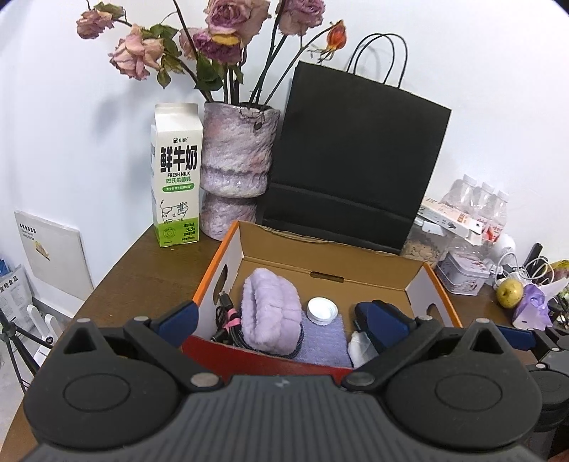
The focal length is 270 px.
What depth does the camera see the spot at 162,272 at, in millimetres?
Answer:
Looks like 373 millimetres.
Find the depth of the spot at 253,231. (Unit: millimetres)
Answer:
About 412 millimetres.
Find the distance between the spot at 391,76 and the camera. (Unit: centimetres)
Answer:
That's 40.6 centimetres.
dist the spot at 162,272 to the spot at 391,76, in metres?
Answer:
Around 0.530 metres.
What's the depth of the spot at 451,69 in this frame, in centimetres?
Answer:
It's roughly 37.4 centimetres from the lens.
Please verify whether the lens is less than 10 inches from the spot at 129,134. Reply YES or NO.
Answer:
NO
